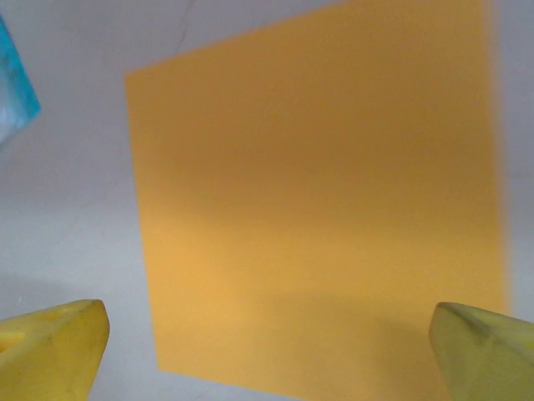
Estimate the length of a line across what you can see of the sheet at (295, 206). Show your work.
True span ≈ 19.3 cm
Edges: (140, 217), (497, 194)
Span in pixels = √((497 − 140)² + (217 − 194)²) = 358 px
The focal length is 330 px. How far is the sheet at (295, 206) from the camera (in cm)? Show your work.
Depth = focal length × true span ÷ span in pixels = 330 × 19.3 ÷ 358 = 17.8 cm
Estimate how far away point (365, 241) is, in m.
0.154
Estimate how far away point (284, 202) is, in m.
0.170
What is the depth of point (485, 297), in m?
0.135
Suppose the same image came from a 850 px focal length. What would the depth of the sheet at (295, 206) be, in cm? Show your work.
Depth = focal length × true span ÷ span in pixels = 850 × 19.3 ÷ 358 = 45.8 cm
